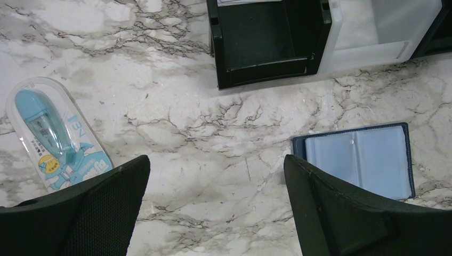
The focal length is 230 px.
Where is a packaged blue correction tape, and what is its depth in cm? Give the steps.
Pixel: (66, 152)
Opposite edges: (25, 148), (82, 116)
Size in the image = √((82 − 25)² + (148 − 116)²) = 65 px
Real size ≈ 7.4 cm
Distance from the camera = focal length × real size ÷ size in the image = 230 × 7.4 ÷ 65 = 26.2 cm
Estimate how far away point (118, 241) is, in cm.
10.5
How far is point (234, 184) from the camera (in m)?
0.295
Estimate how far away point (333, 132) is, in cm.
30.5
